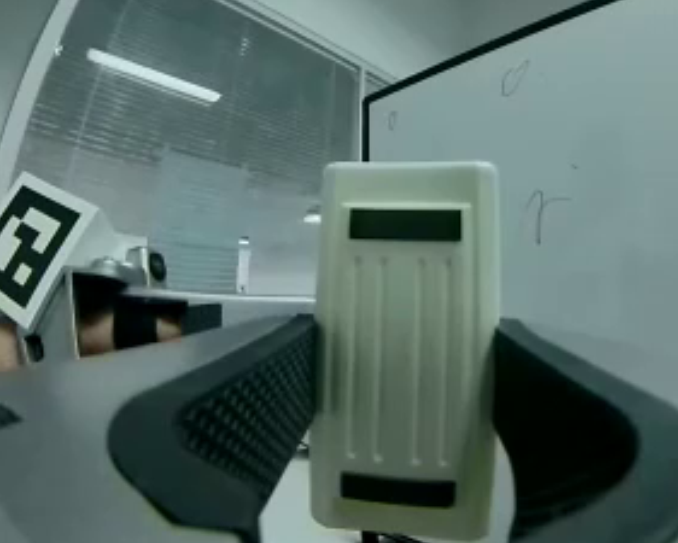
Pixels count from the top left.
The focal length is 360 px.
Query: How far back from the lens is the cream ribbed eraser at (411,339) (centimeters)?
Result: 10.2 cm
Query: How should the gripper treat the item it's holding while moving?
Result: Keep a steady, moderate grip on both sides so it doesn't slip or twist.
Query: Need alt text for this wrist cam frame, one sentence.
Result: A gripper holds up a pale ribbed block with two dark strips in front of a marked whiteboard.
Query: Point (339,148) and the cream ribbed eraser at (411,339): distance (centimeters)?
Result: 161.1 cm
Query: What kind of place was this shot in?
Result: an office or lab room
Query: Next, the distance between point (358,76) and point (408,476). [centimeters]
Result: 187.4 cm
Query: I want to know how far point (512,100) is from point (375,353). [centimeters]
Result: 56.2 cm
